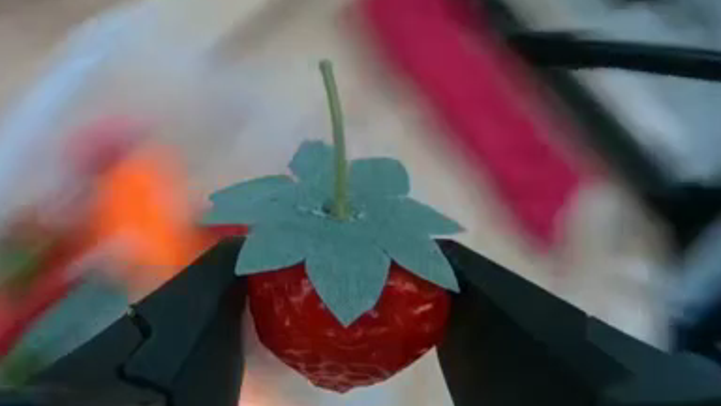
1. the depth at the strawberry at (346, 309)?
Close to 8.3 cm.
